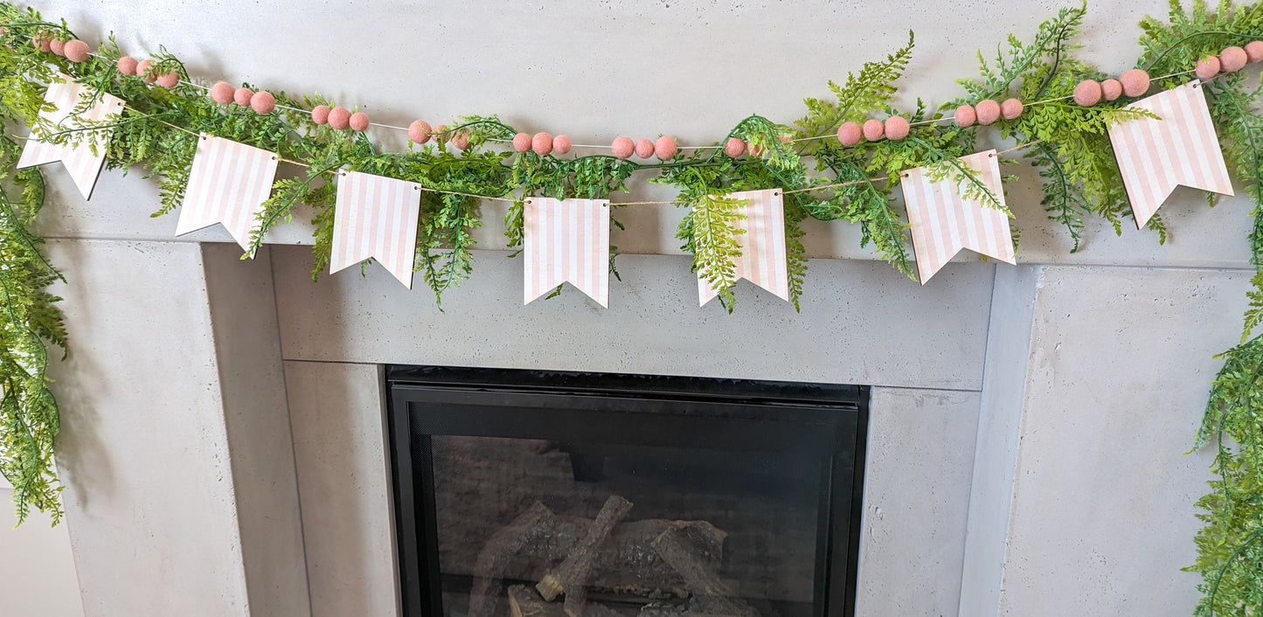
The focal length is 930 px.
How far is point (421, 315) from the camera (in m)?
1.54
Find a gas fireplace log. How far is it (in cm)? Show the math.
Position in the image: (584, 557)
Edges: (551, 599), (621, 497)
Apparent span = √((621 − 551)² + (599 − 497)²) = 124 px
Actual span ≈ 22.0 cm
Distance from the camera = focal length × actual span ÷ apparent span = 930 × 22.0 ÷ 124 = 165.0 cm
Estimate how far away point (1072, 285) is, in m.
1.26
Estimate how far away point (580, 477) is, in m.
1.60
